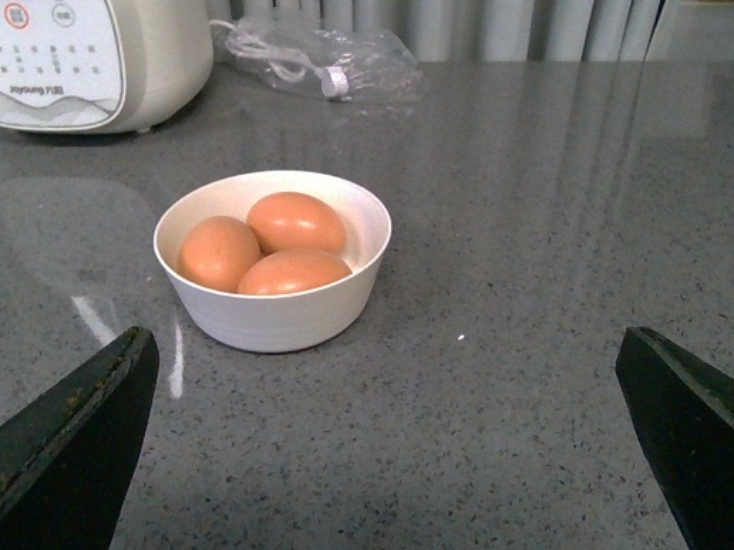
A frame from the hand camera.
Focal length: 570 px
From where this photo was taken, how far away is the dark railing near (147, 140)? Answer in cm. Not in the image
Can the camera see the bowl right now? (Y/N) Y
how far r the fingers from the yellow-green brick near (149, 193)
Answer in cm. Not visible
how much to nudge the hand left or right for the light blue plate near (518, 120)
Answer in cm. Not in this picture
